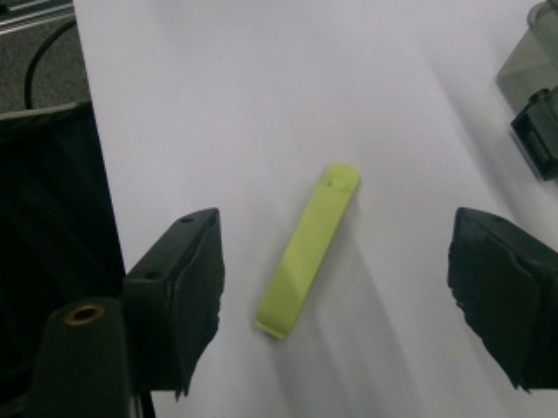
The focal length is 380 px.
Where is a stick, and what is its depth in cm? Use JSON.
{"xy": [309, 249], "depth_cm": 12.8}
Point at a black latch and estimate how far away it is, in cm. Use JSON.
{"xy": [551, 131], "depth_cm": 12.6}
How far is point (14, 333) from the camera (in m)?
0.164
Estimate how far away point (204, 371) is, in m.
0.128
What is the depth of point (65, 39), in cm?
98.3
